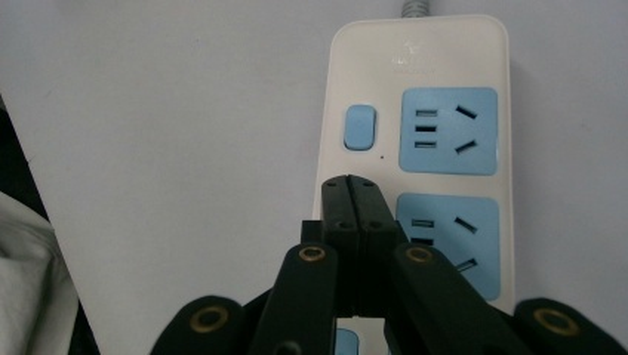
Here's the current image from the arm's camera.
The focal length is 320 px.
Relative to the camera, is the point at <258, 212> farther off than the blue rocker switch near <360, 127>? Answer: Yes.
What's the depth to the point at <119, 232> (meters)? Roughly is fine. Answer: It's about 0.18 m away.
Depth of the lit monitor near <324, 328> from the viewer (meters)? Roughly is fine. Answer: I can't answer that: there isn't a lit monitor in the photo.
